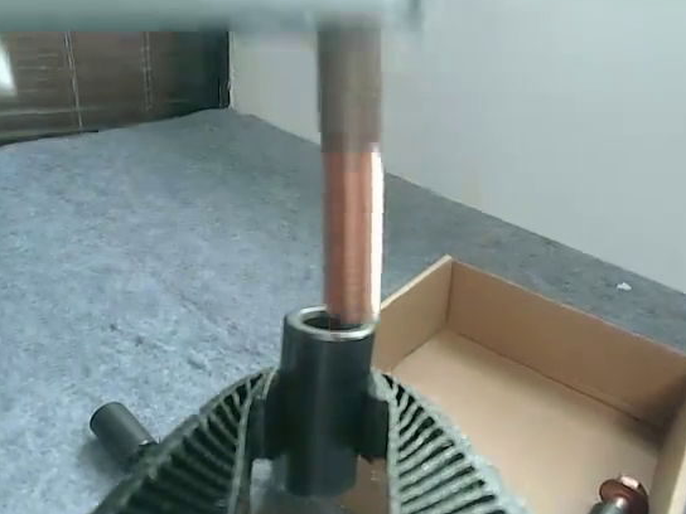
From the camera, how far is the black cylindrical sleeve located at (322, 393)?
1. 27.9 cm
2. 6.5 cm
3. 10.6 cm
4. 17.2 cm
3

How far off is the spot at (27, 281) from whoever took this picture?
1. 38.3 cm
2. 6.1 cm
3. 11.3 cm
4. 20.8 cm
1

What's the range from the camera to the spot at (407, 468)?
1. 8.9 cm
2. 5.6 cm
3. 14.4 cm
1

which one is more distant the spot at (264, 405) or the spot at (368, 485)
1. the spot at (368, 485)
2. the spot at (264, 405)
1

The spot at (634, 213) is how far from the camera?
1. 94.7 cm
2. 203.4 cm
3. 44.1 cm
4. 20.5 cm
3

